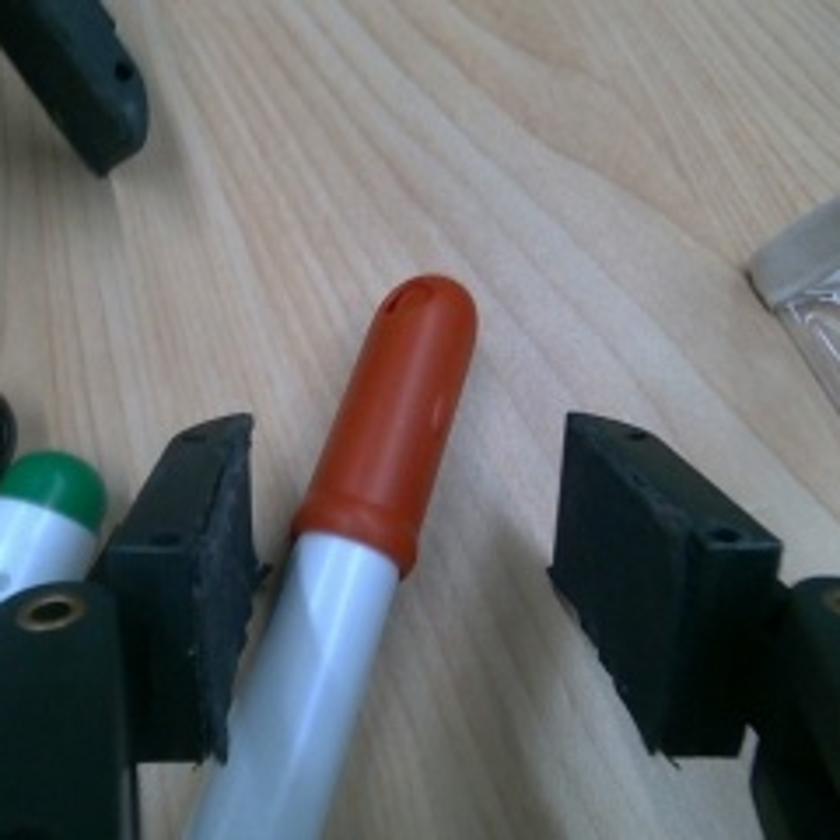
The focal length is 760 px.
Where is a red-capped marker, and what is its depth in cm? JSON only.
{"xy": [267, 796], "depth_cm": 8.1}
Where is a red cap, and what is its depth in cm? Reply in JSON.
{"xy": [365, 498], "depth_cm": 9.7}
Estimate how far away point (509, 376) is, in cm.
12.5
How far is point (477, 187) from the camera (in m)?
0.14
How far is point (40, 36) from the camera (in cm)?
12.2
